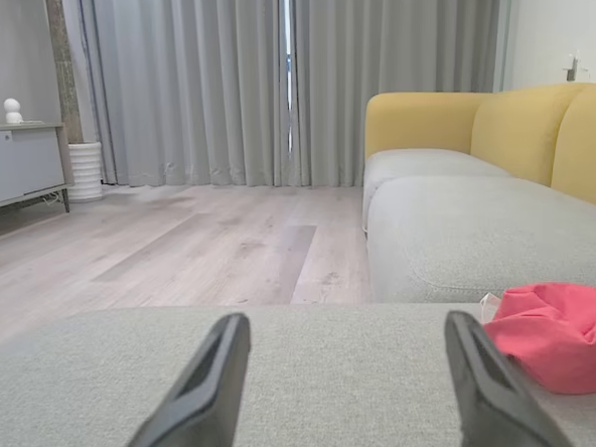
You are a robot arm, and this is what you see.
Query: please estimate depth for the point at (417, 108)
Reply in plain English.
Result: The distance between the lens and the point at (417, 108) is 2.82 m.
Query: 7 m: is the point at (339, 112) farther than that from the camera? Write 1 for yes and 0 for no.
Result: 0
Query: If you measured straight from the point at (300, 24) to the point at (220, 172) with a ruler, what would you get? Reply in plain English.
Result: The vector from the point at (300, 24) to the point at (220, 172) has a length of 1.21 m.
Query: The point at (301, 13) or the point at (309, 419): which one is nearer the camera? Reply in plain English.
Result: Between the point at (301, 13) and the point at (309, 419), the one more in the foreground is the point at (309, 419).
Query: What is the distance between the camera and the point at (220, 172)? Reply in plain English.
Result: The camera's distance to the point at (220, 172) comes out to 3.94 m.
